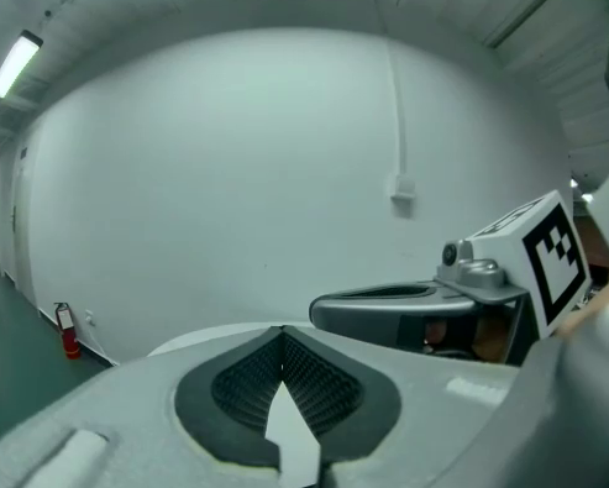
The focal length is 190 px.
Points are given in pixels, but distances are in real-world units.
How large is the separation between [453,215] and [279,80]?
1.019 metres

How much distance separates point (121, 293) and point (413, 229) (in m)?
1.535

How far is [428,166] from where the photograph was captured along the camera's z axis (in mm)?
734

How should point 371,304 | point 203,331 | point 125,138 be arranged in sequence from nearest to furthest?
point 371,304, point 203,331, point 125,138

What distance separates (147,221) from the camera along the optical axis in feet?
2.364

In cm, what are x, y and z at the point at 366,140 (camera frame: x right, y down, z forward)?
(27.0, -43.7, 71.6)

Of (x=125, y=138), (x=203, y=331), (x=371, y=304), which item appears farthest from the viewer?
(x=125, y=138)

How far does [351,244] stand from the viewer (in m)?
0.756

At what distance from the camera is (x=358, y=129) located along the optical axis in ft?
2.329

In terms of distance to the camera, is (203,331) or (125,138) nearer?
(203,331)

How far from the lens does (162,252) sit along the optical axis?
2.421 feet

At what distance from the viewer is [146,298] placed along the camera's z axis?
0.759m

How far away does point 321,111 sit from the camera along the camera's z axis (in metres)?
0.698

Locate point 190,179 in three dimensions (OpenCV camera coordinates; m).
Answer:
(-0.501, -0.286, 0.710)

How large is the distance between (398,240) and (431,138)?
0.512 m

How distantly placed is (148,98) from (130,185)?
517 millimetres

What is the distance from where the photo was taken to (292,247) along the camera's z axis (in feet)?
2.463

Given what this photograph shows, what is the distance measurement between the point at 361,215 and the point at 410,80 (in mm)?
760

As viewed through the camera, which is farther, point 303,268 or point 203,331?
point 303,268

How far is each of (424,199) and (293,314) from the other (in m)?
0.761

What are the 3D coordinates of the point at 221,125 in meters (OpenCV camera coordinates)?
(-0.360, -0.531, 0.689)

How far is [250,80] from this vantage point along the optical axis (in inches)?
26.32

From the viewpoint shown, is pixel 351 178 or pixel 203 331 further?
pixel 351 178
